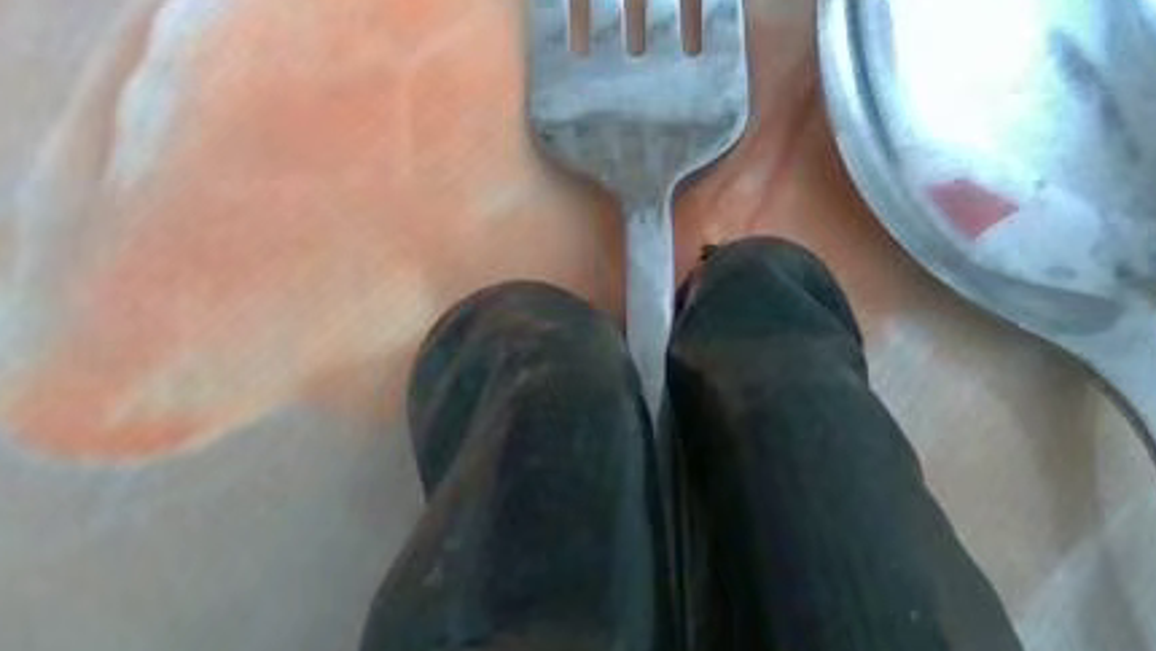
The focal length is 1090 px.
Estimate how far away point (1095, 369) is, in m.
0.097
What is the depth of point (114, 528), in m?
0.098
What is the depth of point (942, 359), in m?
0.108
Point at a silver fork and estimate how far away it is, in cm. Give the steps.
Pixel: (627, 119)
Opposite edges: (533, 125), (743, 125)
Size in pixels = 743 − 533 = 210 px
Physical size ≈ 2.2 cm
Distance from the camera = focal length × physical size / size in pixels = 1090 × 2.2 / 210 = 11.4 cm
